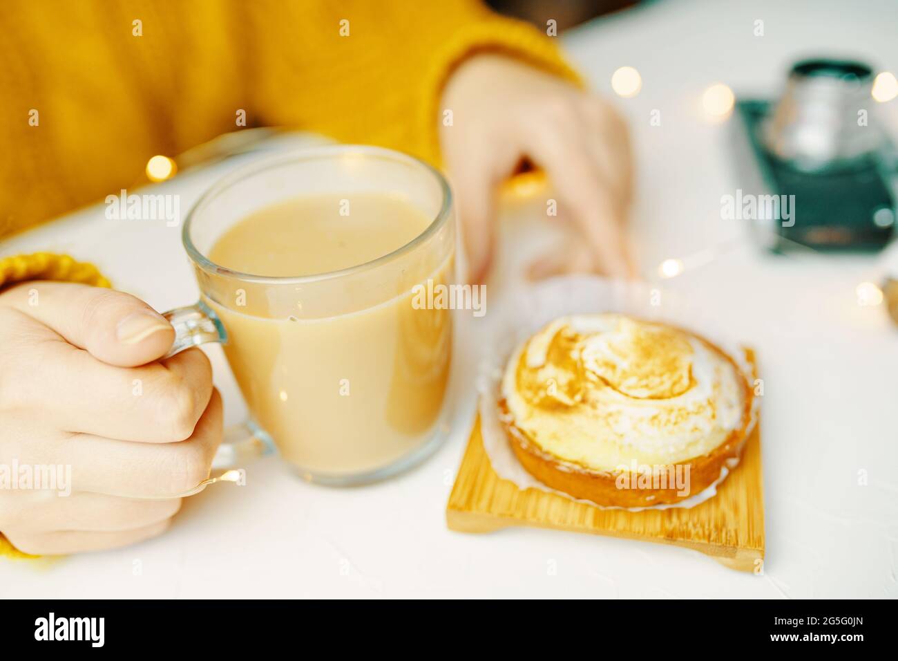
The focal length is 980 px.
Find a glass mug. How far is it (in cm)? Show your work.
Location: (329, 323)
Edge pixels: (307, 151), (350, 483)
Apparent span = √((350 − 307)² + (483 − 151)²) = 335 px
True span ≈ 10.4 cm
Depth = focal length × true span ÷ apparent span = 980 × 10.4 ÷ 335 = 30.4 cm
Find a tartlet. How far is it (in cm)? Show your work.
Location: (623, 410)
Edge pixels: (501, 395), (751, 422)
Apparent span = √((751 − 501)² + (422 − 395)²) = 251 px
True span ≈ 7.8 cm
Depth = focal length × true span ÷ apparent span = 980 × 7.8 ÷ 251 = 30.5 cm
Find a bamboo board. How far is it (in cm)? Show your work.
Location: (670, 526)
Edge pixels: (449, 496), (762, 520)
Apparent span = √((762 − 449)² + (520 − 496)²) = 314 px
True span ≈ 9.5 cm
Depth = focal length × true span ÷ apparent span = 980 × 9.5 ÷ 314 = 29.6 cm
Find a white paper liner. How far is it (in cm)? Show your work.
Location: (574, 302)
Edge pixels: (479, 375), (738, 343)
Apparent span = √((738 − 479)² + (375 − 343)²) = 261 px
True span ≈ 9.7 cm
Depth = focal length × true span ÷ apparent span = 980 × 9.7 ÷ 261 = 36.4 cm
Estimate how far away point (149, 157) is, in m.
0.537
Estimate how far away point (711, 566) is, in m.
0.293
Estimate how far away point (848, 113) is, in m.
0.423
